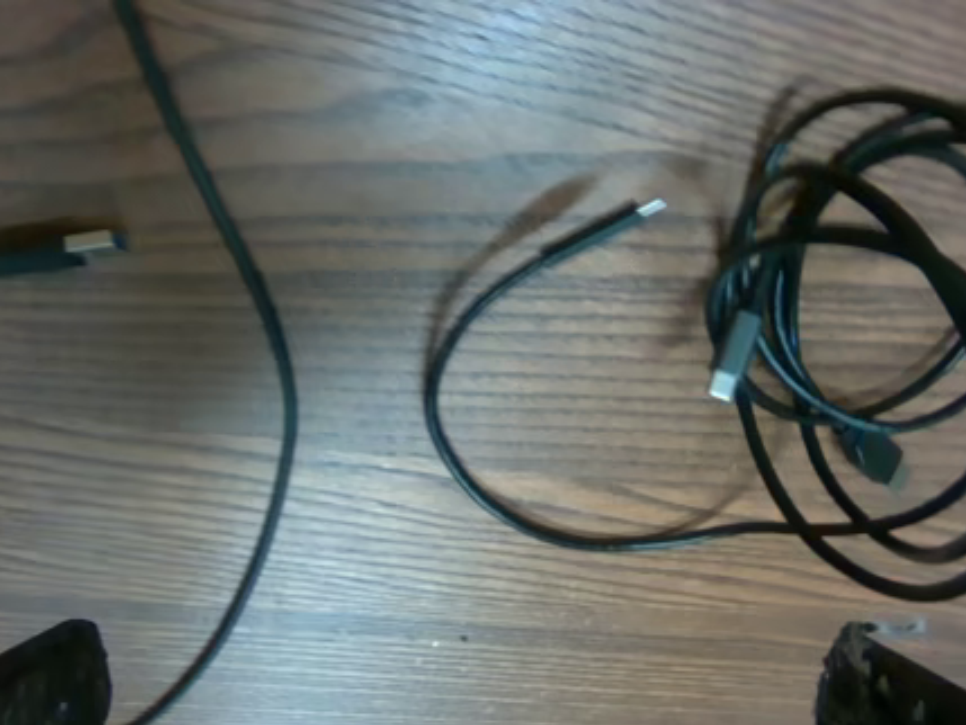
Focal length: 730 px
In 3D, how far are the fingertips from the small plug at <870, 449>, in millimetres? Leave out the unit. 254
